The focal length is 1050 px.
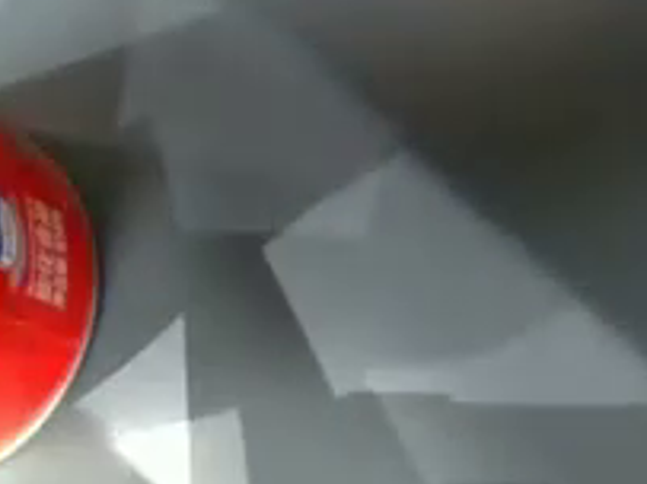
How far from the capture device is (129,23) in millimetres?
207

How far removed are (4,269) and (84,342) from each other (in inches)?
1.62

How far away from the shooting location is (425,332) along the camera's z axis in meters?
0.189

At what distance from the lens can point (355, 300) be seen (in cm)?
19.2

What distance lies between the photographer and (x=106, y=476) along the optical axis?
19.1 cm

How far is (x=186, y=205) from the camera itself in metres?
0.201

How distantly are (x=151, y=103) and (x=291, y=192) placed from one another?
3.4cm

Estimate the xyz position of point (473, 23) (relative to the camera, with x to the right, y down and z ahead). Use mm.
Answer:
(28, -41, 194)

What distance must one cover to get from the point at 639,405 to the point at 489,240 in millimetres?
39

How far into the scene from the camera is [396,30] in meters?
0.197

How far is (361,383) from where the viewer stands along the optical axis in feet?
0.621

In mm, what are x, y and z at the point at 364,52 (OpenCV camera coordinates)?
(8, -36, 197)

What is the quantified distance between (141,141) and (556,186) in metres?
0.079

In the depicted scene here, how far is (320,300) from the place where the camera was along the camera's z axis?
194 millimetres

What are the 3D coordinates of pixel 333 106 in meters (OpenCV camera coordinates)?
(0.002, -0.026, 0.197)

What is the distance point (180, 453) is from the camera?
0.190 metres
